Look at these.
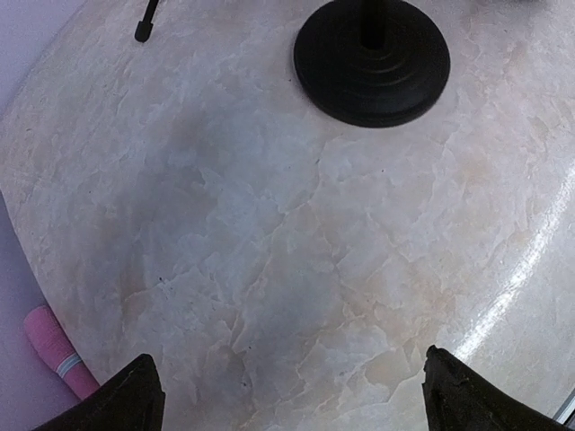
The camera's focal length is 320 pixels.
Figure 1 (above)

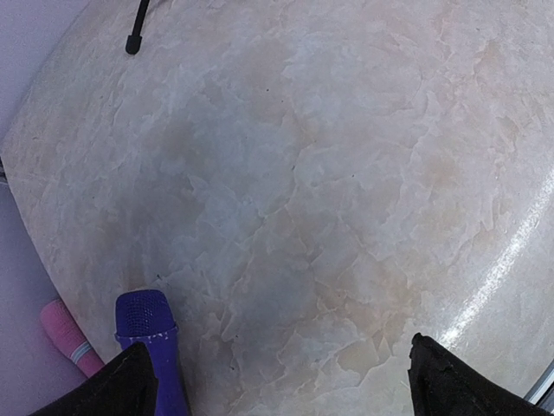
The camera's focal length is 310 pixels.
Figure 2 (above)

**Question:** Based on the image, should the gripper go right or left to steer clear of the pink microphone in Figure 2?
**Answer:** right

